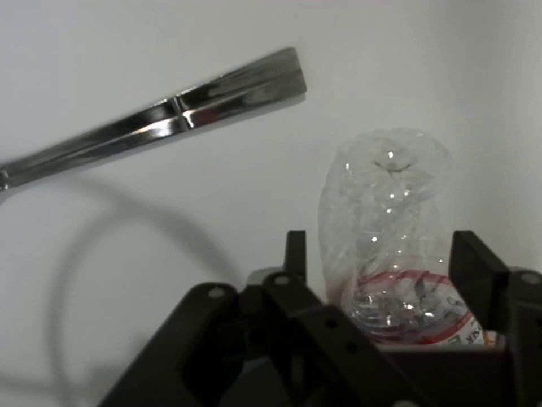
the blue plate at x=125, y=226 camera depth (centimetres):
blue plate not found
